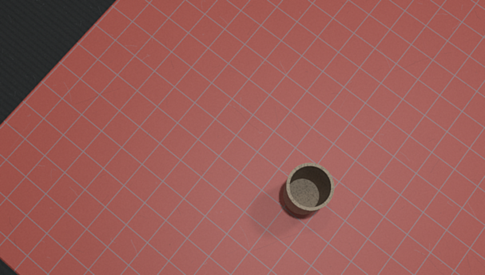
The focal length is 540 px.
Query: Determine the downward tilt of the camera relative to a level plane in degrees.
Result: 77
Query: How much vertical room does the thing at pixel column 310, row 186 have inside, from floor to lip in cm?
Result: 7
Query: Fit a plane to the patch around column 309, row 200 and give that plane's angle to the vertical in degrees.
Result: 90
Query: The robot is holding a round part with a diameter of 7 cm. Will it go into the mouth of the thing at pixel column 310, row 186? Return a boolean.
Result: false
